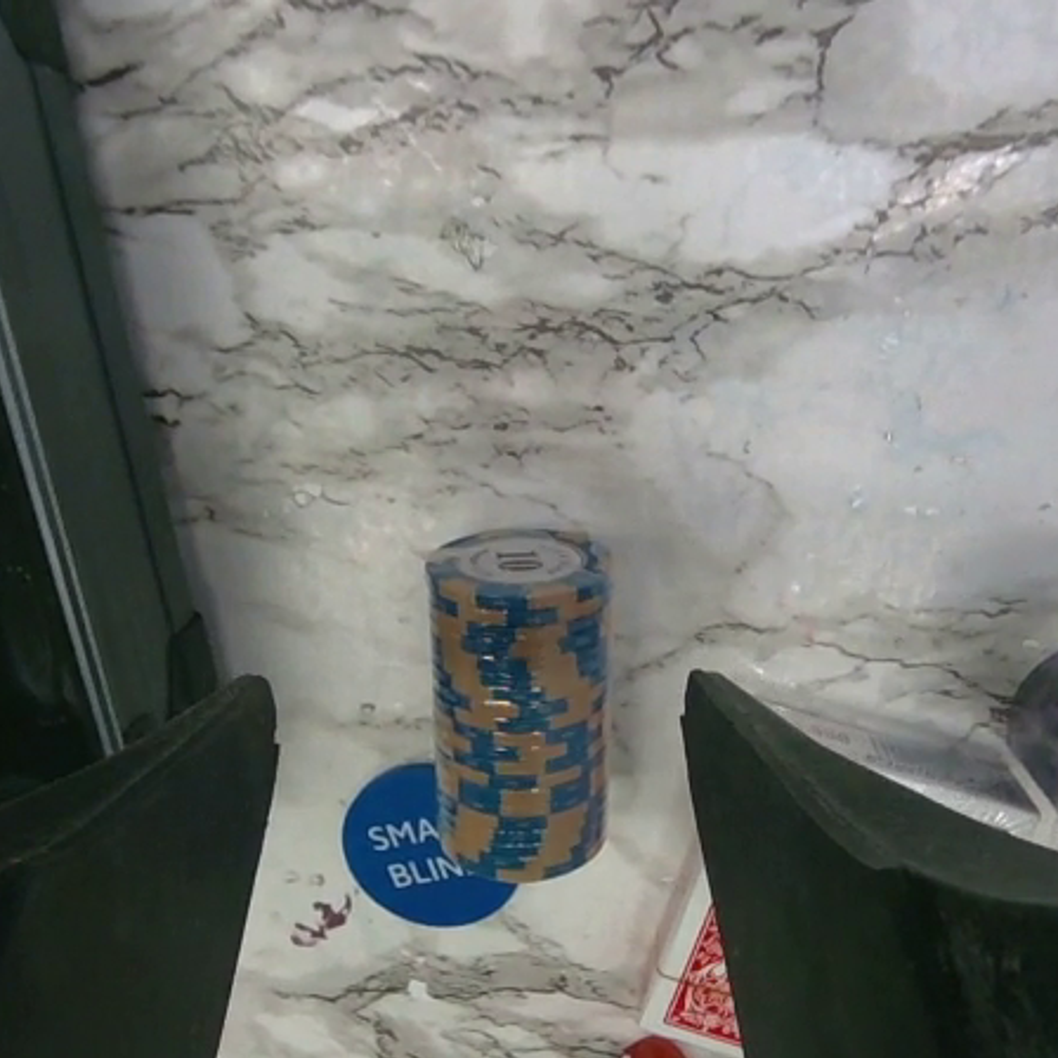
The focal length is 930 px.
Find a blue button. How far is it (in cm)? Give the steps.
Position in the image: (400, 863)
Edges: (369, 785), (462, 924)
Apparent span = √((462 − 369)² + (924 − 785)²) = 167 px
True span ≈ 4.7 cm
Distance from the camera = focal length × true span / apparent span = 930 × 4.7 / 167 = 26.2 cm
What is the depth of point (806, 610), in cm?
21.2
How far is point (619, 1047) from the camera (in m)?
0.261
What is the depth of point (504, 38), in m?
0.183
